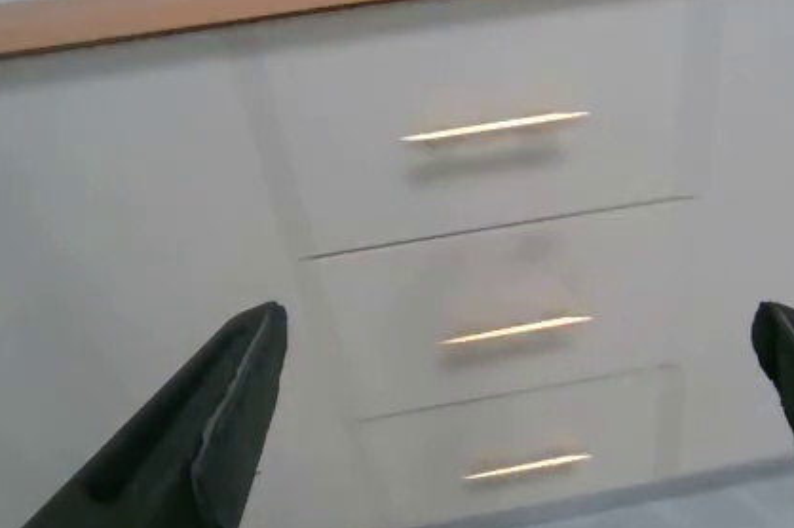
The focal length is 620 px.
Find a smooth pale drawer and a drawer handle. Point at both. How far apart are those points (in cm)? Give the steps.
Smooth pale drawer: pixel (386, 75), depth ≈ 55.3 cm
Drawer handle: pixel (559, 116), depth ≈ 59.9 cm
Offset across the image ≈ 16.1 cm
Depth offset = 59.9 − 55.3 = 4.6 cm
Total distance = √(offset across the image² + depth offset²) = √(16.1² + 4.6²) = 16.7 cm
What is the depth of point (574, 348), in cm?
76.9
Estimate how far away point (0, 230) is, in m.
0.573
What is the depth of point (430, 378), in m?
0.758
